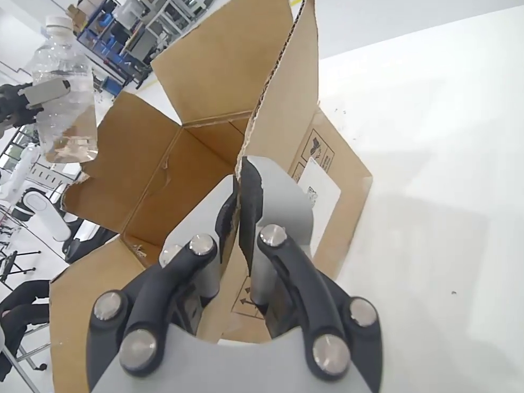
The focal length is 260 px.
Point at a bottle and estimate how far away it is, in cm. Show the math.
Position in the image: (66, 123)
Edge pixels: (57, 16), (69, 162)
Size in the image = sqrt((69 - 57)^2 + (162 - 16)^2) = 146 px
Real size: about 18.3 cm
Distance = focal length * real size / size in the image = 260 * 18.3 / 146 = 32.6 cm
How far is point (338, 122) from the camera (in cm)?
43.0
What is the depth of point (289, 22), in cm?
23.0
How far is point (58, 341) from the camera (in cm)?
23.7
